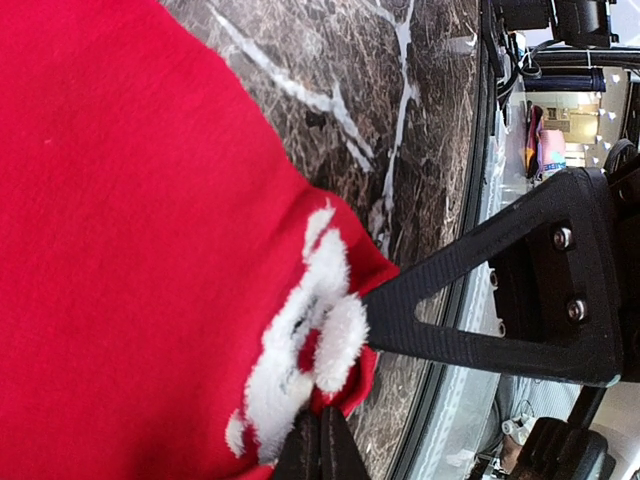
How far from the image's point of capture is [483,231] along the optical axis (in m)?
0.09

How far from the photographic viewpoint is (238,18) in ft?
0.21

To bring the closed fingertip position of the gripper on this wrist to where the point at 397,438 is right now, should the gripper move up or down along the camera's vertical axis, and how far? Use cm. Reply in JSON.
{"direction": "down", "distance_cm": 5.7}

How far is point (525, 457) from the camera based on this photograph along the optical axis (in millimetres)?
95

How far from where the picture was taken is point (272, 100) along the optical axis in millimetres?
76

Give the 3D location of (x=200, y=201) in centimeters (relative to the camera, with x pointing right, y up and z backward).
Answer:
(-2.0, 0.7, -6.0)

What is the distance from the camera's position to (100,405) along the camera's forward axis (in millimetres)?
46

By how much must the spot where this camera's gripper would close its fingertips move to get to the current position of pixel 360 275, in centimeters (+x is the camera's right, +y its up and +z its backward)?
(1.2, 4.2, -0.7)

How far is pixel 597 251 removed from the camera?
0.07 m

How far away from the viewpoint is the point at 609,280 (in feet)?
0.23

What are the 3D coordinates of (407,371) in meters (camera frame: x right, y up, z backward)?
(0.048, -0.065, -0.159)

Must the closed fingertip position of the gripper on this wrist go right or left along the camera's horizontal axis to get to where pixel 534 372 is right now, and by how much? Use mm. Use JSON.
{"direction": "right", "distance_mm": 61}

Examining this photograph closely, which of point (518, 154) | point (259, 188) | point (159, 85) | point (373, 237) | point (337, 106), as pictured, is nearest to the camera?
point (159, 85)

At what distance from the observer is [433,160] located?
15.9 cm

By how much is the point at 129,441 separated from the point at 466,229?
0.22 meters

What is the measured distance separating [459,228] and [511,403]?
2.733ft

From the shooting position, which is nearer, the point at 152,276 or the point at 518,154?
the point at 152,276

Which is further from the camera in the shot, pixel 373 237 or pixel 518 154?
pixel 518 154

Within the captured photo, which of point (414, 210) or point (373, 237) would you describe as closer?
point (373, 237)

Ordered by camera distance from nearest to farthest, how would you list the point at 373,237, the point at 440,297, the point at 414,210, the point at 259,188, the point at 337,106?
the point at 259,188 < the point at 337,106 < the point at 373,237 < the point at 414,210 < the point at 440,297

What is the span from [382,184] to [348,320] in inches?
2.11

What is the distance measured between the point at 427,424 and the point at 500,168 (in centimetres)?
24.4

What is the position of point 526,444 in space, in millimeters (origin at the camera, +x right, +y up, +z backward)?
(82, -78, -98)

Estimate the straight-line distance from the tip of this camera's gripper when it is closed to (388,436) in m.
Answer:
0.09

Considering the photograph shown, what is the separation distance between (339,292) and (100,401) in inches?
2.54

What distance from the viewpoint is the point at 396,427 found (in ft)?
0.53

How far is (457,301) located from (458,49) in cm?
17.4
